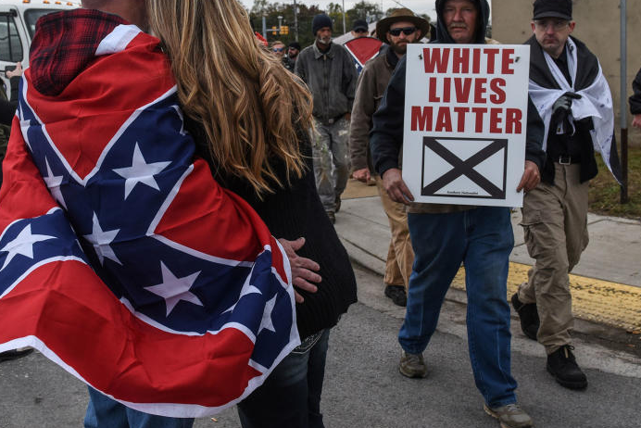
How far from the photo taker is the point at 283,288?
6.30ft

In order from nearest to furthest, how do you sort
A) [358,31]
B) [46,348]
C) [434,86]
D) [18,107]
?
[46,348] → [18,107] → [434,86] → [358,31]

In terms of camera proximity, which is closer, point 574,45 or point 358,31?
point 574,45

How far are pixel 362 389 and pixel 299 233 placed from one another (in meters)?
2.24

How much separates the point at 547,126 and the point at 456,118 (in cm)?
67

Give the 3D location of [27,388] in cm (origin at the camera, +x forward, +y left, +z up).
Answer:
(436, 162, -97)

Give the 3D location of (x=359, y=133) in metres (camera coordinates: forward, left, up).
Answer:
(4.96, -0.25, 0.51)

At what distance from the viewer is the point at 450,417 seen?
3.77m

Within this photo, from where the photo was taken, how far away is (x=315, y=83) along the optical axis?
829 cm

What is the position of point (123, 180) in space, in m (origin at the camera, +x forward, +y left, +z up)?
(1.78, 0.45, 0.08)

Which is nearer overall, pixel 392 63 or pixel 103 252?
pixel 103 252

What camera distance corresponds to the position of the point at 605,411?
12.3 feet

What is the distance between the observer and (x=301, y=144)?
2052 millimetres

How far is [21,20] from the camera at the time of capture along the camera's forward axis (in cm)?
1469

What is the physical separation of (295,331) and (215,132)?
537 mm

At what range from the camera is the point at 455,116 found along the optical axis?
3.70 m

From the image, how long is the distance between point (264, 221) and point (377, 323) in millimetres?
3261

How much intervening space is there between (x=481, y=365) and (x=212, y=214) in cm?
223

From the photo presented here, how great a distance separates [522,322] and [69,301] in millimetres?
3574

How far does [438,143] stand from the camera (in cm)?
373

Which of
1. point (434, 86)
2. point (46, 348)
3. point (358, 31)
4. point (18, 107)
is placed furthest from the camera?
point (358, 31)

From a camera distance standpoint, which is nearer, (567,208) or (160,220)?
(160,220)

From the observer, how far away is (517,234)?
713cm
